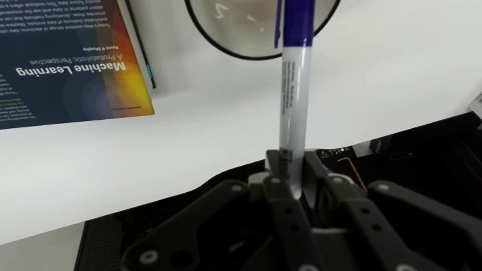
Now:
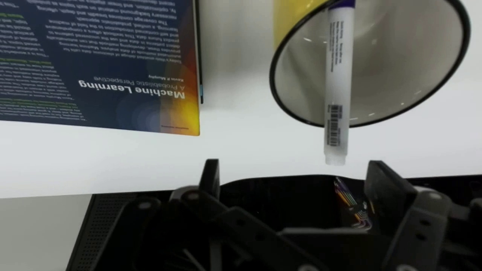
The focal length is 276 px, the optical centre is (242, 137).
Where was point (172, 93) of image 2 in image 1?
[112, 65]
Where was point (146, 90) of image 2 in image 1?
[85, 67]
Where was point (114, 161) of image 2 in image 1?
[86, 178]
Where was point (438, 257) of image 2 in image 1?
on the gripper
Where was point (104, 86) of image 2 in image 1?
[43, 71]
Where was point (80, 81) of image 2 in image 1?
[17, 69]
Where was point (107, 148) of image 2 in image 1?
[75, 164]
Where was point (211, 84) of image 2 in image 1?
[159, 66]
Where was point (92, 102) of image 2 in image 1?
[36, 94]
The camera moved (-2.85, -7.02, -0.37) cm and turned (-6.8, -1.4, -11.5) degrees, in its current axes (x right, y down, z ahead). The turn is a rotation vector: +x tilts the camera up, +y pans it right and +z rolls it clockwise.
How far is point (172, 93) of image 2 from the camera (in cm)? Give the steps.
In image 1: (112, 65)
Lens distortion: small
Without the rotation = (112, 65) rotated by (6.8, 1.4, 11.5) degrees = (135, 5)
Parallax in y = 5 - 93 = -88 px
Pixels from centre = 5 - 137 = -132 px
Depth = (focal length × move down - pixels from centre × move ahead) / parallax = (276 × (-7.02) - (-132) × (-0.37)) / (-88) = (-1937.52 - 48.84) / (-88) = -1986.36 / (-88) = 22.6 cm
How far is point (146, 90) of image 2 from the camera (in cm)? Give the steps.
In image 1: (85, 67)
Lens distortion: small
Without the rotation = (85, 67) rotated by (6.8, 1.4, 11.5) degrees = (108, 1)
Parallax in y = 1 - 90 = -89 px
Pixels from centre = 1 - 137 = -136 px
Depth = (focal length × move down - pixels from centre × move ahead) / parallax = (276 × (-7.02) - (-136) × (-0.37)) / (-89) = (-1937.52 - 50.32) / (-89) = -1987.84 / (-89) = 22.3 cm
